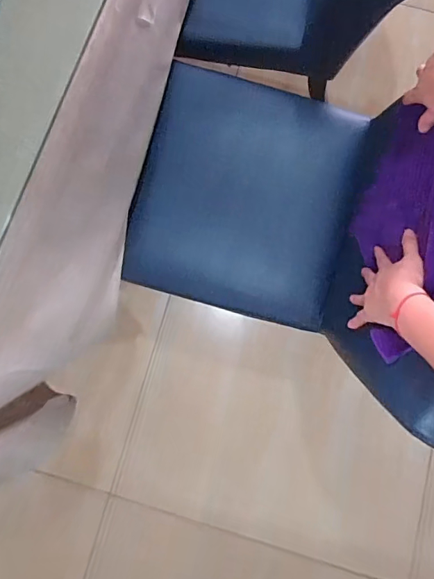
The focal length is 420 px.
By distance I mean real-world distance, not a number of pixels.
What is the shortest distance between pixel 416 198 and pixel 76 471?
1115 millimetres

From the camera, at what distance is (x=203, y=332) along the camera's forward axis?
4.296 ft

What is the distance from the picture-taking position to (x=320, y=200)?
828mm

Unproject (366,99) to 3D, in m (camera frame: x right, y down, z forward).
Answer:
(0.455, -0.573, 1.128)

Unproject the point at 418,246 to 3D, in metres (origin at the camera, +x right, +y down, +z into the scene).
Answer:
(0.263, -0.061, 0.537)

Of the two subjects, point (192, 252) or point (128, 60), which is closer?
point (128, 60)

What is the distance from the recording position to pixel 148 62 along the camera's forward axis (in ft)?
2.160

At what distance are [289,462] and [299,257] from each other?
694 mm

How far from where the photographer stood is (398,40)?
1042 mm

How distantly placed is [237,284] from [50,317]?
12.88 inches

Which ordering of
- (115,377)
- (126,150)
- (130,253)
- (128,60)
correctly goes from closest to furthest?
(128,60)
(126,150)
(130,253)
(115,377)

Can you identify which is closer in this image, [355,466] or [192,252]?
[192,252]

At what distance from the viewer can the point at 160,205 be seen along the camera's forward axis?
86.6 centimetres

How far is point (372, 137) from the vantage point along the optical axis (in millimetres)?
715

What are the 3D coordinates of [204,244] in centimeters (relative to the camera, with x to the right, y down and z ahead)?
(-2.3, -10.6, 86.8)

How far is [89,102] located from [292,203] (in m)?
0.449

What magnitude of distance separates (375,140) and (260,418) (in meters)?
0.866

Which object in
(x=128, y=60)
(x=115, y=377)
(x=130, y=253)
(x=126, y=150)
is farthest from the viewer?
(x=115, y=377)

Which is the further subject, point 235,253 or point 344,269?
point 235,253

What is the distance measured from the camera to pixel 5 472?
0.717 meters

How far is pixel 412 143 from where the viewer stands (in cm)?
57.0

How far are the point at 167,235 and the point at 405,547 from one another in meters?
1.057

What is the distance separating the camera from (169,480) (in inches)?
52.77
